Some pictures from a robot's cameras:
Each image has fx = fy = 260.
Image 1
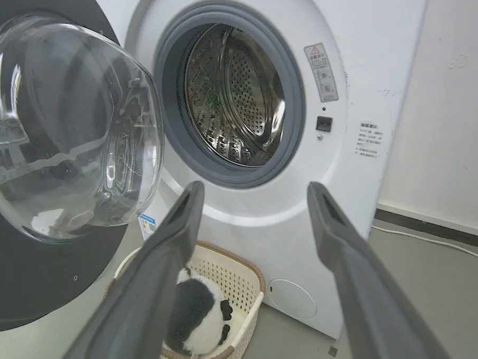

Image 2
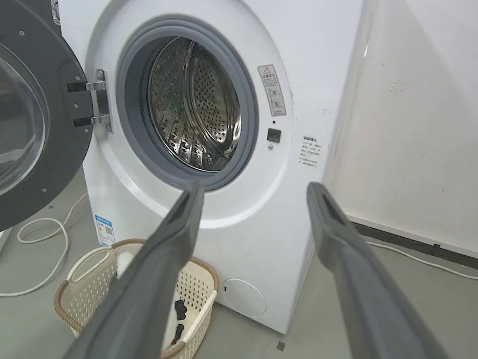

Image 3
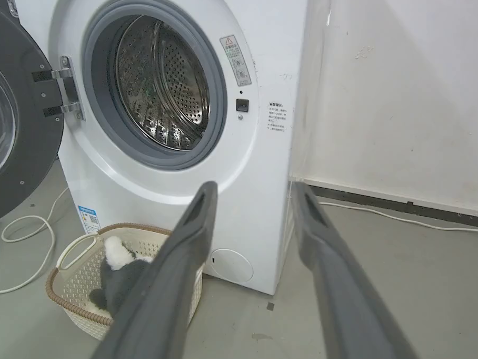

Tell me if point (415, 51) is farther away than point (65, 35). yes
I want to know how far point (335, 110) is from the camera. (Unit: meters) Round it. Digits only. 0.88
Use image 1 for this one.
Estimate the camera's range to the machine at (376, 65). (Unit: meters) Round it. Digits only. 0.30
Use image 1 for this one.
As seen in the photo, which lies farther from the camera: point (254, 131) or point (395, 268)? point (254, 131)
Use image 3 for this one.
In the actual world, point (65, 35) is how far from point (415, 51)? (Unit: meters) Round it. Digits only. 0.90
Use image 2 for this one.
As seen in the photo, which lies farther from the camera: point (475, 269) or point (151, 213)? point (475, 269)
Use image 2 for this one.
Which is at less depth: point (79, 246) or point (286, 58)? point (286, 58)
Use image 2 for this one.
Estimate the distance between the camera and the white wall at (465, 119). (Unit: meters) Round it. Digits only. 0.70
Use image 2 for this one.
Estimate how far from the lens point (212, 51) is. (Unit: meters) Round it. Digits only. 0.43
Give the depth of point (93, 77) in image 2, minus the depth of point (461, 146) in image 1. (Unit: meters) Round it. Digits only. -0.13
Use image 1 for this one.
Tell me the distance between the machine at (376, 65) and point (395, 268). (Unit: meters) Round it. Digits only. 0.65
